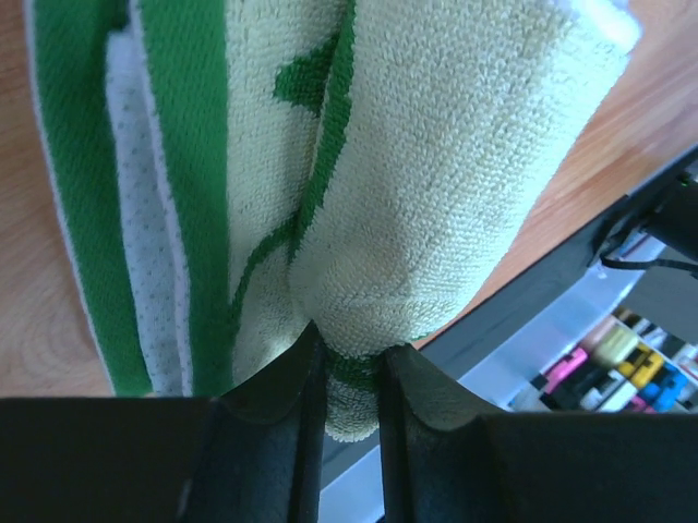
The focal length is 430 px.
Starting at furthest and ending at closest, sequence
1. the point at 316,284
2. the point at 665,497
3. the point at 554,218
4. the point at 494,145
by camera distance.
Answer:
the point at 554,218, the point at 316,284, the point at 494,145, the point at 665,497

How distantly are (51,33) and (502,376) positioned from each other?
0.566 meters

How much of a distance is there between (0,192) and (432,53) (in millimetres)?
84

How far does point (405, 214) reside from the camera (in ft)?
0.297

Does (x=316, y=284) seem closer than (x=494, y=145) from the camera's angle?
No

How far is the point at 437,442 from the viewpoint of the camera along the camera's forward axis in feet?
0.150

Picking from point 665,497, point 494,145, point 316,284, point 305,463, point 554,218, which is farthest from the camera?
point 554,218

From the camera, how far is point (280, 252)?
0.115m

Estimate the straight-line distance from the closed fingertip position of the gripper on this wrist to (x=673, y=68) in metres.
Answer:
0.256

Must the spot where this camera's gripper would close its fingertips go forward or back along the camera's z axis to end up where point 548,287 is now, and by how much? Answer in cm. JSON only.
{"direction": "forward", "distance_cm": 24.4}

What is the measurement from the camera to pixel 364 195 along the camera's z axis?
3.69 inches

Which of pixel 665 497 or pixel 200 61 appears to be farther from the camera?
pixel 200 61

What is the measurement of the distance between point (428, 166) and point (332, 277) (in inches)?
1.43

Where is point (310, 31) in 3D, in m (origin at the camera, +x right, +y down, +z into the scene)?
(-0.009, -0.046, 0.082)

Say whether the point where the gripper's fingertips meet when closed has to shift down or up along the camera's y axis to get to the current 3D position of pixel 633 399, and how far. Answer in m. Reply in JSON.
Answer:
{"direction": "down", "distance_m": 1.128}

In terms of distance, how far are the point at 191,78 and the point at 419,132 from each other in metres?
0.042

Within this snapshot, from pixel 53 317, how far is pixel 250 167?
0.062m

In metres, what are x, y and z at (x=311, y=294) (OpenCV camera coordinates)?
(-0.012, 0.008, 0.113)

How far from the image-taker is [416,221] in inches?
3.57

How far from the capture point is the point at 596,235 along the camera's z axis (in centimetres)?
39.0

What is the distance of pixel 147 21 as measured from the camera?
61 mm

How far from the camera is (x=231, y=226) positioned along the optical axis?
9.4cm

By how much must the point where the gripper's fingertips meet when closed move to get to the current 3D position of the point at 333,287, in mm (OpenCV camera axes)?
(-5, -15, -44)

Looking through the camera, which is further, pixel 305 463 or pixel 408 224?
pixel 408 224

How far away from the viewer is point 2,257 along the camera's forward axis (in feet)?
0.283

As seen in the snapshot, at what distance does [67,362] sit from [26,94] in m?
0.072

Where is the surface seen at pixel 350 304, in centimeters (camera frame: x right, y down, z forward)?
(-0.1, 1.0, 10.4)
